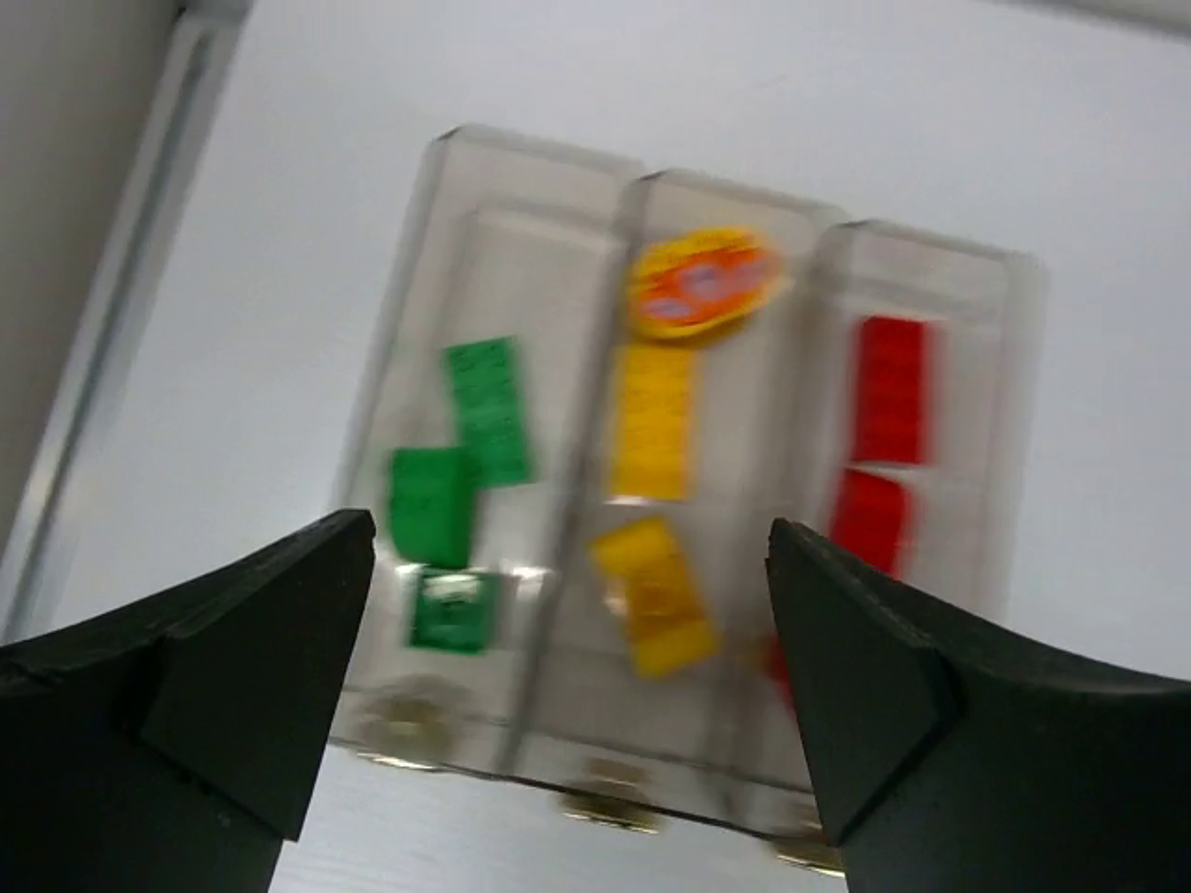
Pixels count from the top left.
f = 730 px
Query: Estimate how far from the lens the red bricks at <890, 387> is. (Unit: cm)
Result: 31.5 centimetres
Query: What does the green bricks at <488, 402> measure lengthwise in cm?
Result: 6.4 centimetres
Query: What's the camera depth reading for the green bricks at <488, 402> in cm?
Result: 31.5 centimetres
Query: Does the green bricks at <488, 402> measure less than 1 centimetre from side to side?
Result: no
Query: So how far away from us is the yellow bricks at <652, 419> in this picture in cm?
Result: 30.5 centimetres
